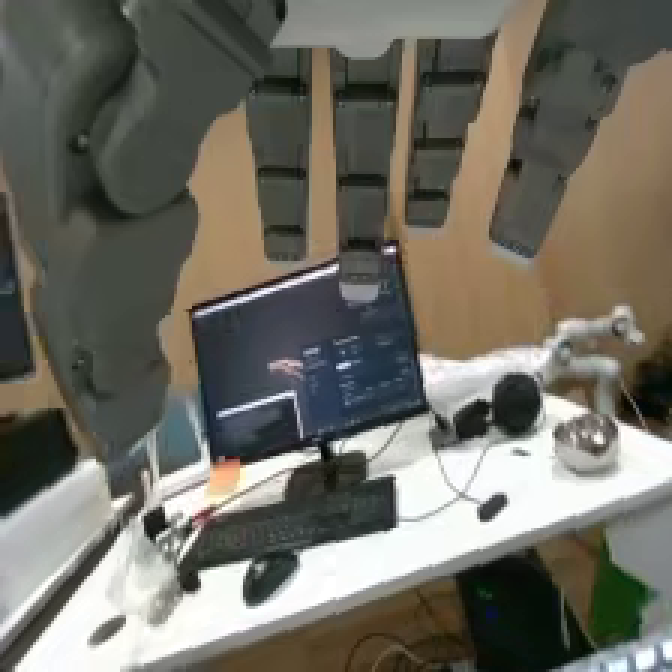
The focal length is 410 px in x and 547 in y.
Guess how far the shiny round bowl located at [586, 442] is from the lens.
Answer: 755 mm
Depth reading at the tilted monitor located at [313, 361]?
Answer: 1023 mm
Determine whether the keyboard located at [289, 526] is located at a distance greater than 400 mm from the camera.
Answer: yep
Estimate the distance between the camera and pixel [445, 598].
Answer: 1732 mm
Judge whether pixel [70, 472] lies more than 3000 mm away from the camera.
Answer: nope
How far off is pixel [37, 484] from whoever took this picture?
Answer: 1000 mm
